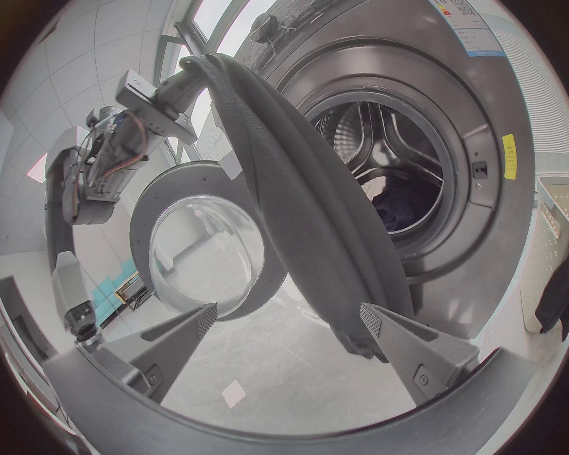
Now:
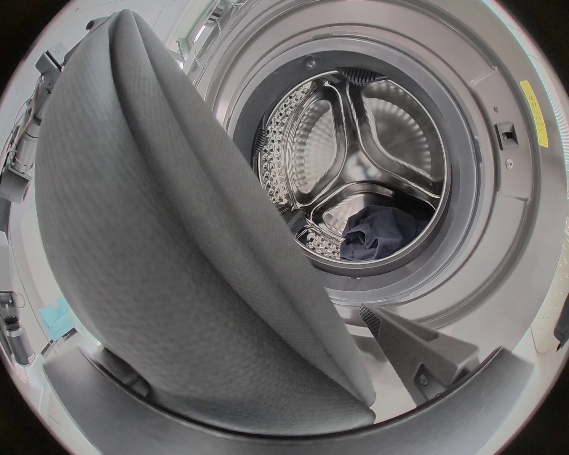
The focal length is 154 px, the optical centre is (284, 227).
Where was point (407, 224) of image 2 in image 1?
[418, 205]
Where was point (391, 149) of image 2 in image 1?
[409, 141]
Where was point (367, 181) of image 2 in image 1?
[389, 167]
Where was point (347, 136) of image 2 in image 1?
[373, 129]
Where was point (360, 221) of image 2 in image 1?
[383, 200]
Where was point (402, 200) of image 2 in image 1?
[416, 183]
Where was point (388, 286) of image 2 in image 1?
[401, 248]
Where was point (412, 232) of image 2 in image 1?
[421, 211]
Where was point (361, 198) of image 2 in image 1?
[384, 179]
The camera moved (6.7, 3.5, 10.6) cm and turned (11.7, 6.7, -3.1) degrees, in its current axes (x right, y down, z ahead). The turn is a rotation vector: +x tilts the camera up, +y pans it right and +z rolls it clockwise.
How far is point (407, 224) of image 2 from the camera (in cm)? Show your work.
In image 1: (418, 205)
Lens distortion: too large to triangulate
Estimated depth ≈ 25.4 cm
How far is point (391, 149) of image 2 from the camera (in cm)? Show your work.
In image 1: (409, 141)
Lens distortion: too large to triangulate
Estimated depth ≈ 29.7 cm
